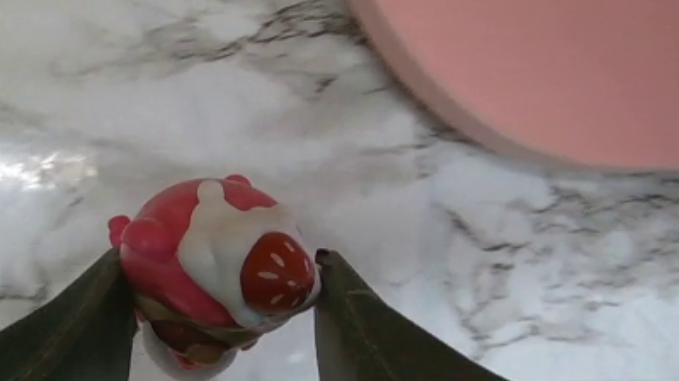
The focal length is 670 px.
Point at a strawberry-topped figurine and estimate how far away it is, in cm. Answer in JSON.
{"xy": [218, 262], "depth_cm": 12.2}
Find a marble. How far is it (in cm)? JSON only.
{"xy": [14, 2], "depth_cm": 19.3}
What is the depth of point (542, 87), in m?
0.198
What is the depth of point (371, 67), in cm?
21.6
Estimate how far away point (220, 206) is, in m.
0.131
